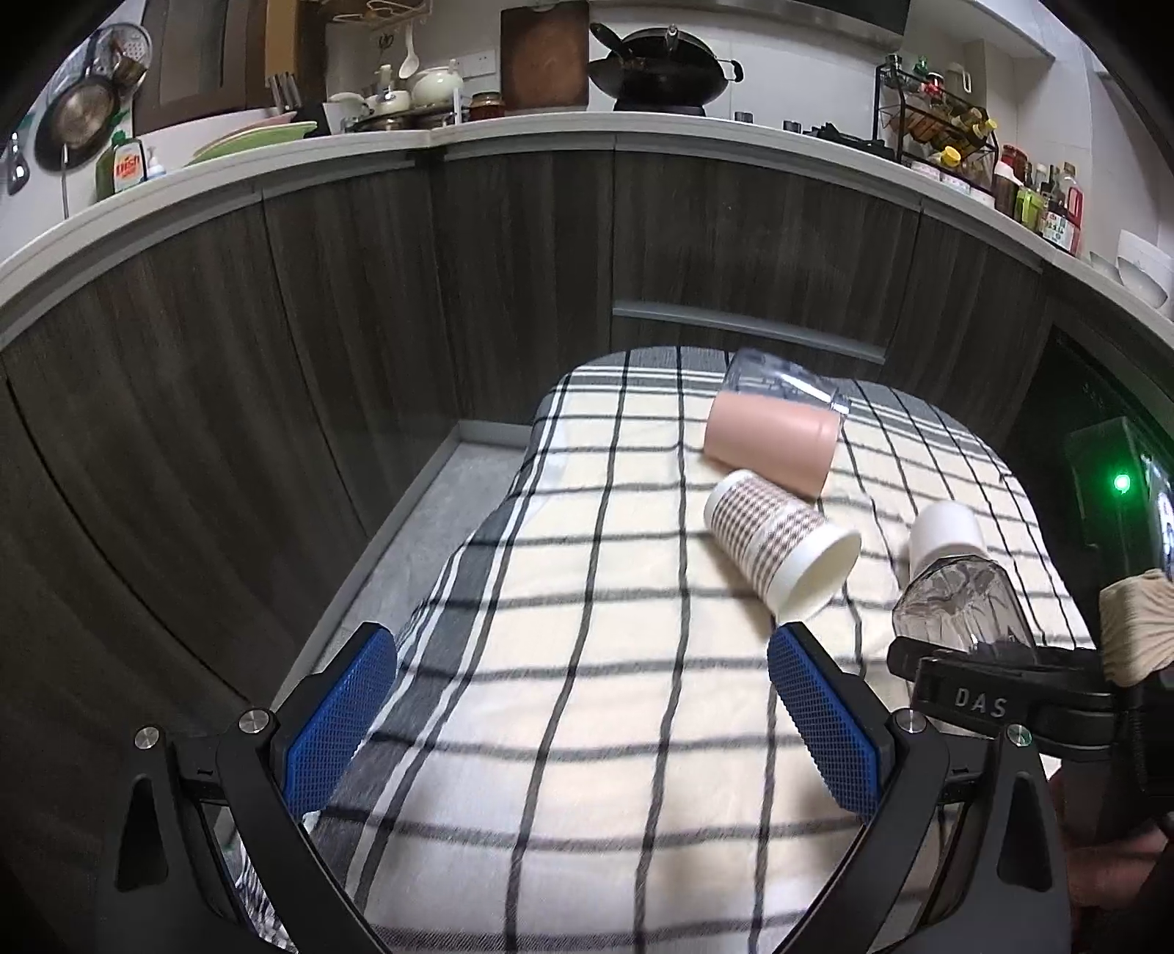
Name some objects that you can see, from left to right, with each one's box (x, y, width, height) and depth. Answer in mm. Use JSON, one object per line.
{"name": "checkered tablecloth", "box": [313, 349, 777, 604], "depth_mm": 208}
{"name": "pink cup", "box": [703, 390, 138, 110], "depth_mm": 318}
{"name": "checkered paper cup", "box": [704, 470, 157, 152], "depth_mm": 225}
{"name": "clear glass cup", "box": [722, 349, 127, 67], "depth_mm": 378}
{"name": "white cup", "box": [908, 500, 80, 80], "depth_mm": 241}

